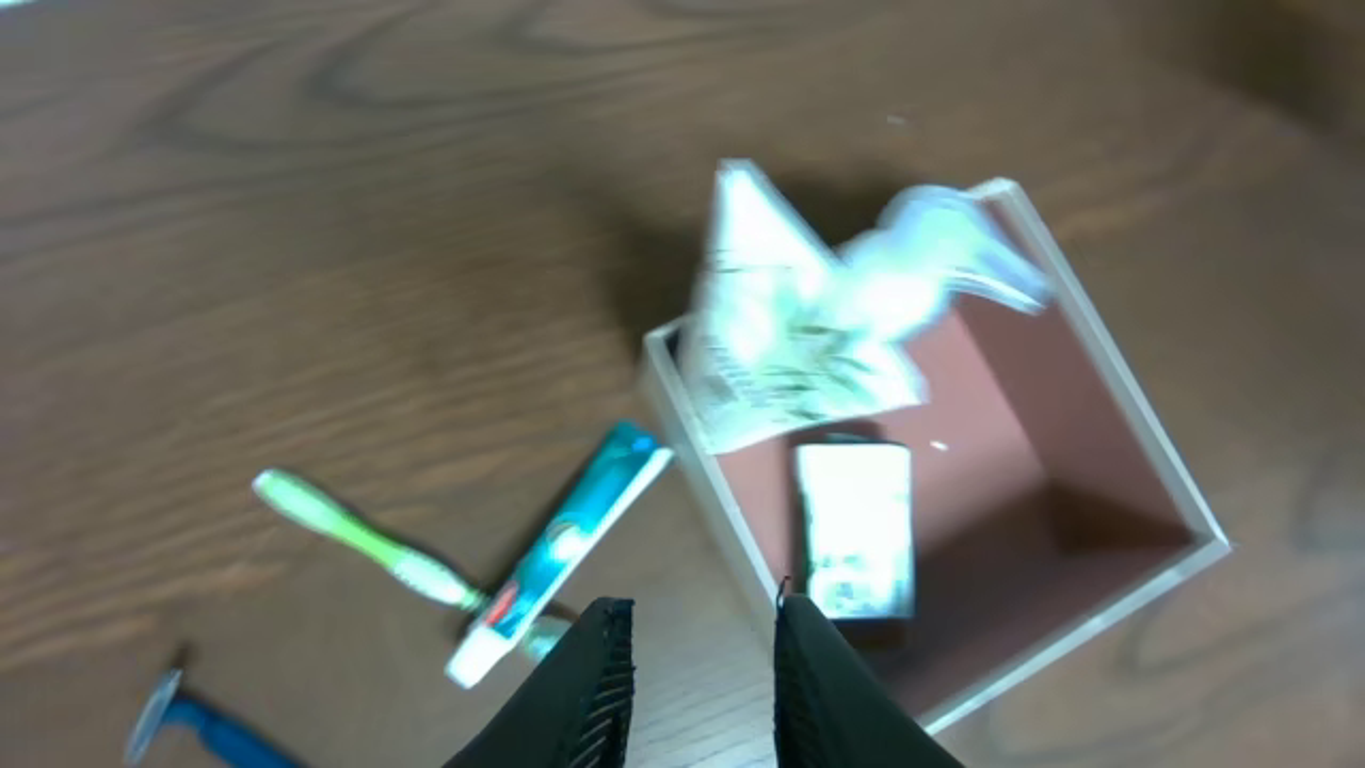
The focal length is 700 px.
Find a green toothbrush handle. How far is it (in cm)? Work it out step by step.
Location: (286, 491)
Opposite edges: (258, 477), (397, 560)
Apparent span = √((397 − 258)² + (560 − 477)²) = 162 px
Actual span ≈ 8.3 cm
Depth = focal length × actual span / apparent span = 700 × 8.3 / 162 = 35.9 cm
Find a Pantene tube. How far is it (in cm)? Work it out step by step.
Location: (628, 461)
Opposite edges: (461, 683), (647, 436)
Apparent span = √((647 − 461)² + (683 − 436)²) = 309 px
Actual span ≈ 15.2 cm
Depth = focal length × actual span / apparent span = 700 × 15.2 / 309 = 34.4 cm
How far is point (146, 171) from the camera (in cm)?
37.7
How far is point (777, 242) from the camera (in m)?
0.177
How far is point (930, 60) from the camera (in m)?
0.449
